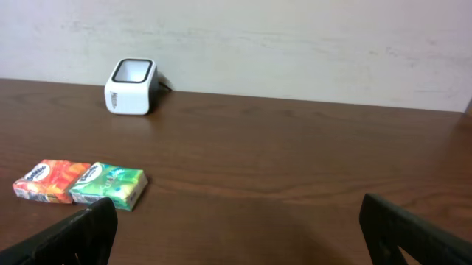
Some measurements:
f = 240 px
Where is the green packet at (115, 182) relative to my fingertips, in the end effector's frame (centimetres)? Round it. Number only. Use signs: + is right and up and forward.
(-14, -10, 16)
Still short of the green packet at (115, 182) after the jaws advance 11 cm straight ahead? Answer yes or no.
yes
